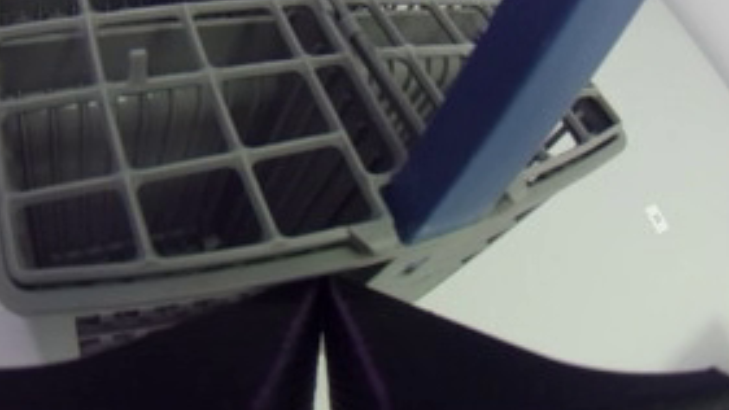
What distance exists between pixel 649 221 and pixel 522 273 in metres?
0.121

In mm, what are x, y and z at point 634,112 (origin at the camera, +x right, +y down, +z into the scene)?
(196, -62, 393)

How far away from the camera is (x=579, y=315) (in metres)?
0.273

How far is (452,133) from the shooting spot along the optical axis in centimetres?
9.9

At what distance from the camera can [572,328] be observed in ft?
0.877

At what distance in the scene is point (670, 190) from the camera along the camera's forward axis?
363 mm

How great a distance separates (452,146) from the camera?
100 millimetres

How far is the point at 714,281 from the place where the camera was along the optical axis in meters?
0.335

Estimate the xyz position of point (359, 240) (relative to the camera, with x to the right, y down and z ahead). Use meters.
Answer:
(-0.001, 0.007, 0.110)

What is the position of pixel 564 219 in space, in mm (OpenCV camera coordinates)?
(106, 9, 303)

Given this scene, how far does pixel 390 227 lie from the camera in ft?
0.373

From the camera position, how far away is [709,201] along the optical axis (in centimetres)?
38.0

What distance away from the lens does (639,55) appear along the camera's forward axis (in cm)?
44.7

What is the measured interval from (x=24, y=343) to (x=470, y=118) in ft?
0.524
